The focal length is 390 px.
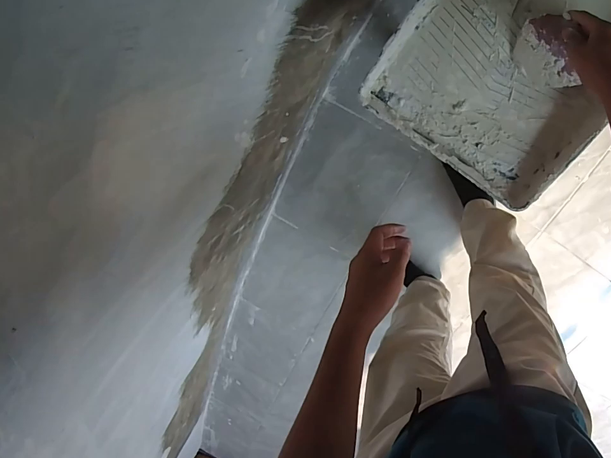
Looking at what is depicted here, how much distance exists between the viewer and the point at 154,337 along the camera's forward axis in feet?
2.375

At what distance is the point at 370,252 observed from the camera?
0.431m

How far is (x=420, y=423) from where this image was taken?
432mm

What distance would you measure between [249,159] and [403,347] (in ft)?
1.627

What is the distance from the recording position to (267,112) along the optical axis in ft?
2.325

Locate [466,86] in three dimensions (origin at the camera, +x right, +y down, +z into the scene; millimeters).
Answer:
(197, -191, 452)

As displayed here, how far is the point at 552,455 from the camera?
0.944ft

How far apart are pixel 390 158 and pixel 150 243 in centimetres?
70.4

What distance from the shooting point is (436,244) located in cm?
107.2

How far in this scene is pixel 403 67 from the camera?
0.470 meters

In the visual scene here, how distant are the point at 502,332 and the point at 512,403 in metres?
0.143

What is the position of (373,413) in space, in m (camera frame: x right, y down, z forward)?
(0.110, 0.333, 0.646)

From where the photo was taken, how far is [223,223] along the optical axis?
84.5 cm

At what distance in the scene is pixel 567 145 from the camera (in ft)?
1.391

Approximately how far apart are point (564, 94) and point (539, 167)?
11.0 cm

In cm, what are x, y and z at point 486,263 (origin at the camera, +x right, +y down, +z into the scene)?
(33.1, 6.1, 66.2)
